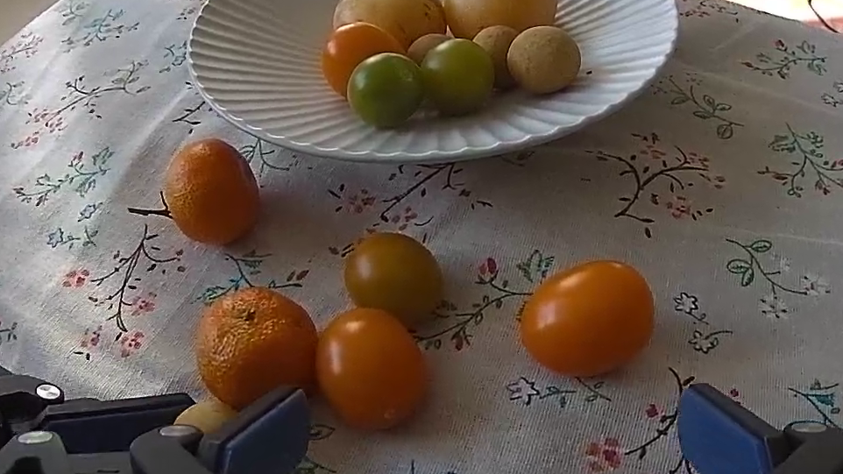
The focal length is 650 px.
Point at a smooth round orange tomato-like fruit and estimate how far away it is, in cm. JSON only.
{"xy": [588, 317], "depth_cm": 17.3}
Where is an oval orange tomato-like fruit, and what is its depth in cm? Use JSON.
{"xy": [350, 44], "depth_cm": 23.7}
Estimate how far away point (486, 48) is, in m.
0.248
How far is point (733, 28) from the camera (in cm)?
31.4
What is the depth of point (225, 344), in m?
0.167
